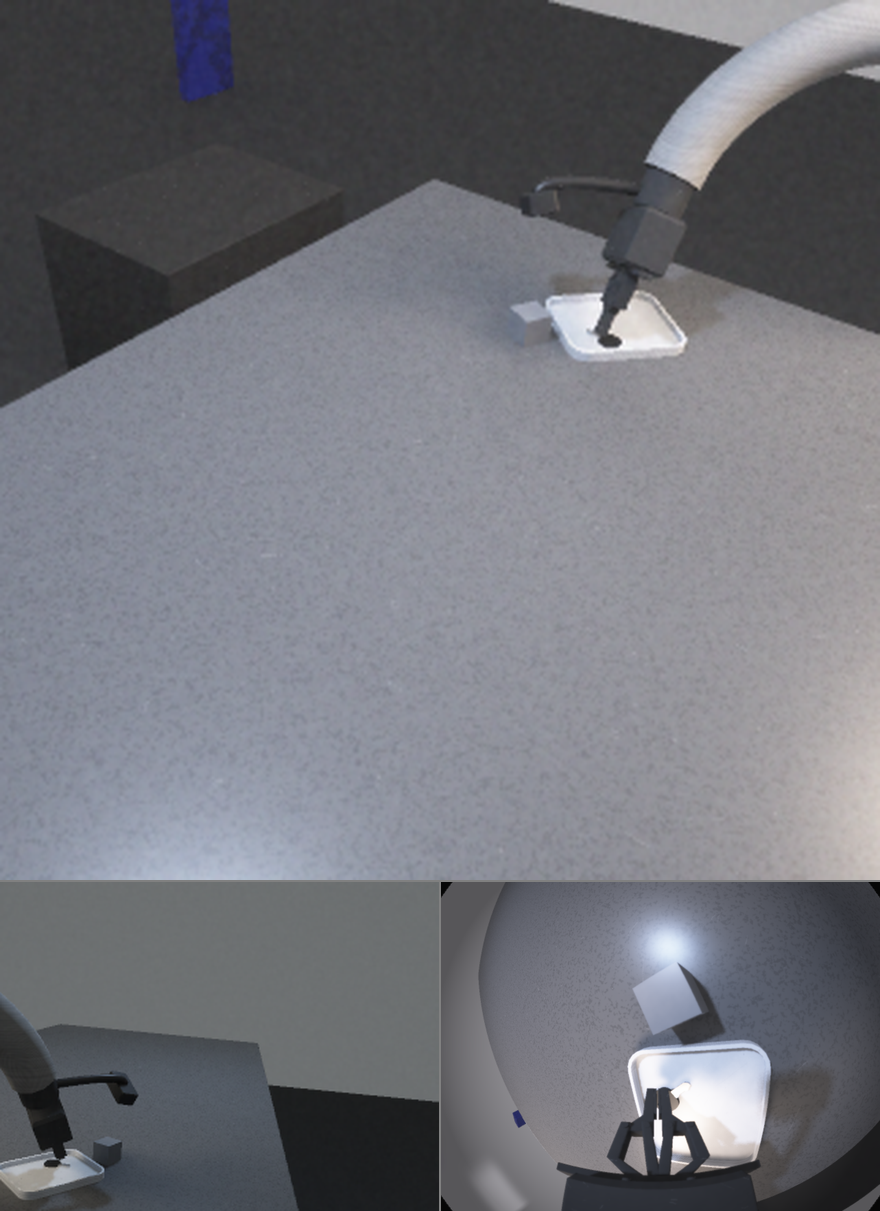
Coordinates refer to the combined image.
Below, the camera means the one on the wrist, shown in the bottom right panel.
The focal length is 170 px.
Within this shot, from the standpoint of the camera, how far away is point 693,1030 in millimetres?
131

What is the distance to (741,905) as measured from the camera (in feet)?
0.285

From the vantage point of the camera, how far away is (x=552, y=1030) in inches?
8.44

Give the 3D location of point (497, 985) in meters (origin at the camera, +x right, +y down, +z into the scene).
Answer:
(-0.571, -0.215, 0.346)

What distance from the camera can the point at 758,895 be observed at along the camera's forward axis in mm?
77

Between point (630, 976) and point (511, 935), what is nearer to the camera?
point (630, 976)

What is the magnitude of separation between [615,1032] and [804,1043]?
0.173m

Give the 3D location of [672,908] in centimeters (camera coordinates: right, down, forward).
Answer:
(1.1, -12.1, 11.0)

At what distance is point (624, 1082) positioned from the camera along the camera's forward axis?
0.174m

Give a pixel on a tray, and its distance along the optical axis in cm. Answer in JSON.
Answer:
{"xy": [710, 1096], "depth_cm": 13.5}

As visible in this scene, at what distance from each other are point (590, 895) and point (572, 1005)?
0.153m

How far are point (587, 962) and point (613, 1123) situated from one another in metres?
0.206

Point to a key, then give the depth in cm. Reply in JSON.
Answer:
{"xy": [675, 1094], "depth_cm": 14.4}

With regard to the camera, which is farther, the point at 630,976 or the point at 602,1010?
the point at 602,1010

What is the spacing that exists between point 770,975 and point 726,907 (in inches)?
2.62

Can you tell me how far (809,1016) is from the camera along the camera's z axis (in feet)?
0.292

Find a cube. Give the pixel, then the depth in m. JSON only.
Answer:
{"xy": [669, 998], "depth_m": 0.097}

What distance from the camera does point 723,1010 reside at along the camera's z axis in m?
0.117

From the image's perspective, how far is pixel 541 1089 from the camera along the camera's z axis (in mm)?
287

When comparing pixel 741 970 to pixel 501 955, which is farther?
pixel 501 955
